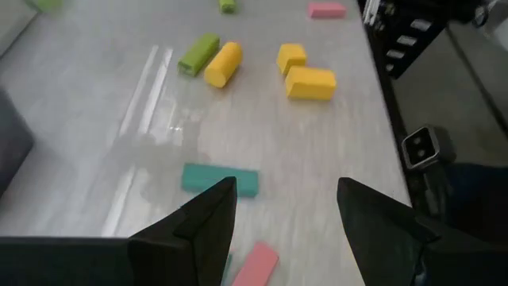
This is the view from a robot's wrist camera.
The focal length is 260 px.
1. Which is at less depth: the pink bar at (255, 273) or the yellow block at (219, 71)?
The pink bar
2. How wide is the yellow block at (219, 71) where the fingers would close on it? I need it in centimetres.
Roughly 3.0 centimetres
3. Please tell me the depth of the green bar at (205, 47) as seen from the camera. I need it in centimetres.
Roughly 35.0 centimetres
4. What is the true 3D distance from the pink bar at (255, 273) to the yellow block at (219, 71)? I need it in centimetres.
Roughly 22.5 centimetres
